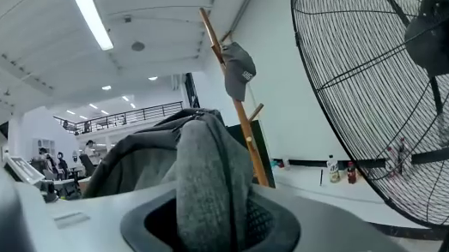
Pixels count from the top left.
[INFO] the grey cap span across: 4.8 inches
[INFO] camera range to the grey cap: 19.0 inches
